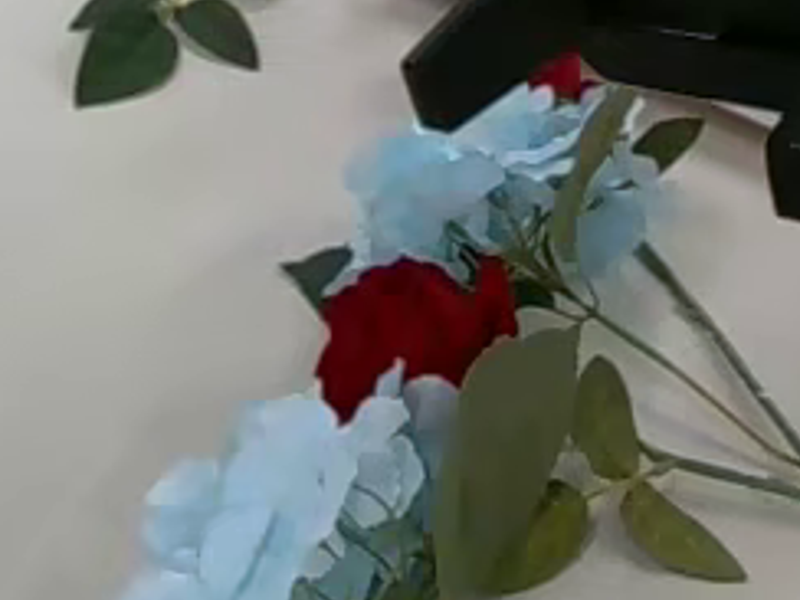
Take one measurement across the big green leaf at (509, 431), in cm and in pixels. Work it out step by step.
Physical span ~ 9.8 cm
Endpoints: (469, 593), (534, 332)
Span in the image = sqrt((534 - 469)**2 + (593 - 332)**2) = 269 px
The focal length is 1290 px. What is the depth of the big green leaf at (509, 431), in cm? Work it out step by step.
Distance from the camera = focal length * physical span / span in the image = 1290 * 9.8 / 269 = 47.0 cm
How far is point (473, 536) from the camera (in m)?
0.46
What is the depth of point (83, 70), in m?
0.63
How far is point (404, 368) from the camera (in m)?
0.47
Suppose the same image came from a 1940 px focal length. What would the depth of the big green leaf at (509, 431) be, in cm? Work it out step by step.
Distance from the camera = focal length * physical span / span in the image = 1940 * 9.8 / 269 = 70.7 cm
